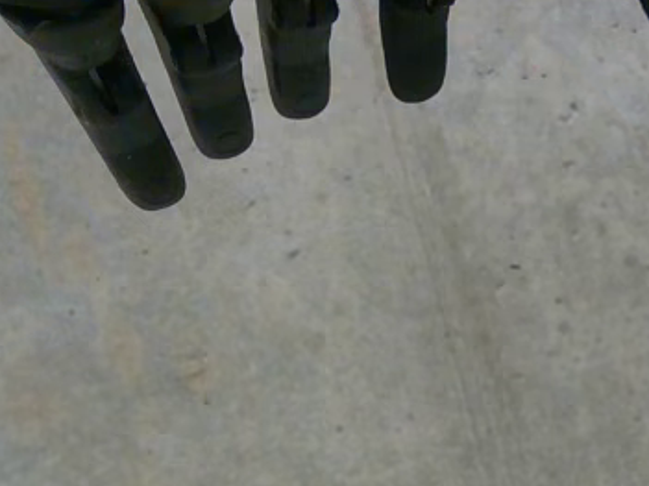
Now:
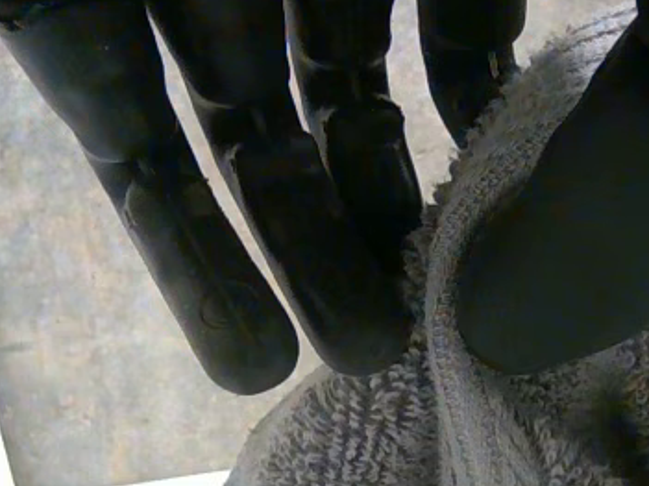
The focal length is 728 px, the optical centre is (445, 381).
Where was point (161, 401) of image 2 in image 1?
out of view
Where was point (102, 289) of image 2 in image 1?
out of view
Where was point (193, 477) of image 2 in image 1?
out of view
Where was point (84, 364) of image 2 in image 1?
out of view
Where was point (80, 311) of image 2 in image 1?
out of view
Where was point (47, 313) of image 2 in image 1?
out of view
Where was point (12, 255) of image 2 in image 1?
out of view
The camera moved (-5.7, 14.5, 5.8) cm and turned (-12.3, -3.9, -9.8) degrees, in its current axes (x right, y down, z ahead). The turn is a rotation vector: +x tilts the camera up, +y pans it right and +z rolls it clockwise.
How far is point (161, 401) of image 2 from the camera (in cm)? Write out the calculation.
Same point in image 1: out of view, so can't triangulate
Estimated depth ≈ 64.5 cm
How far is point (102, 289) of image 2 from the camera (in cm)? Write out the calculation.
Same point in image 1: out of view, so can't triangulate
Estimated depth ≈ 61.9 cm
